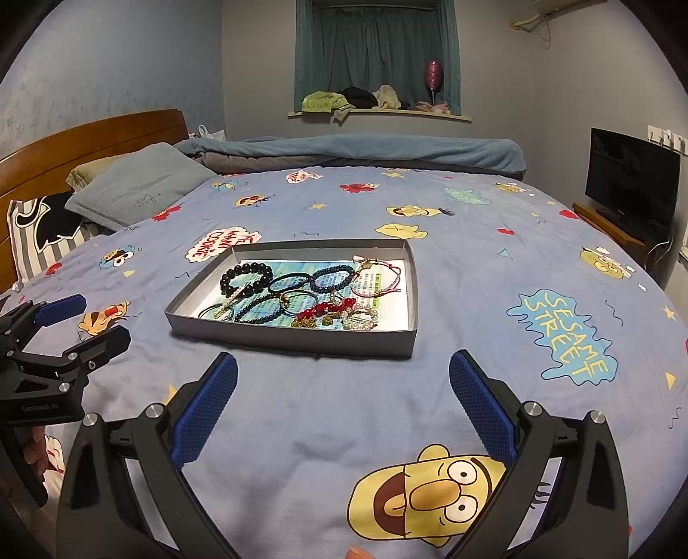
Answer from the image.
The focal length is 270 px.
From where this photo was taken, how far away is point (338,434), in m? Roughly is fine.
About 0.18 m.
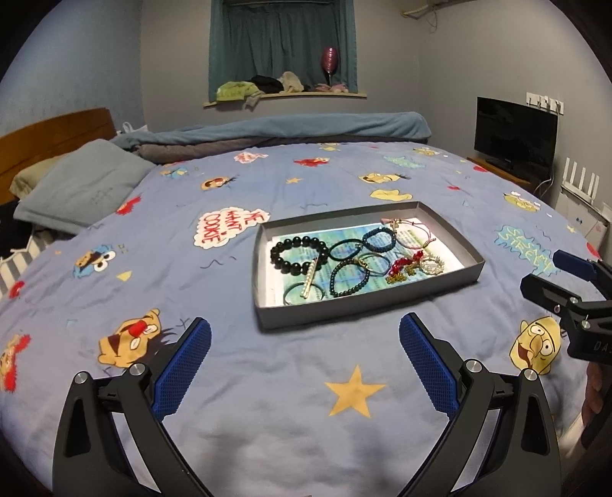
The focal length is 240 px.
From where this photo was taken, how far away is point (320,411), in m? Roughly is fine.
About 0.17 m.
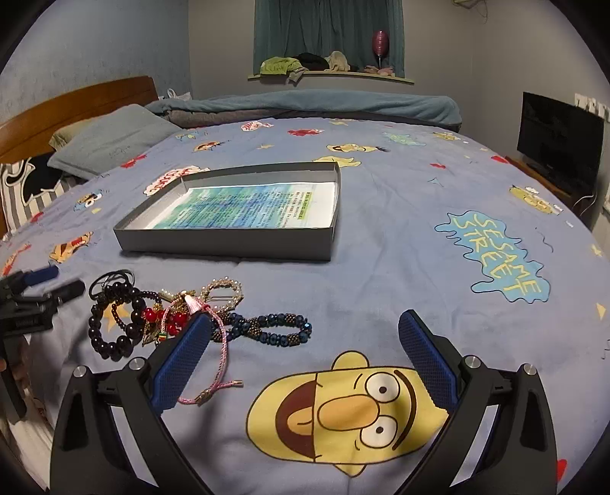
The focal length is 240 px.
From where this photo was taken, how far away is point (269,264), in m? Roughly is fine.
About 0.22 m.
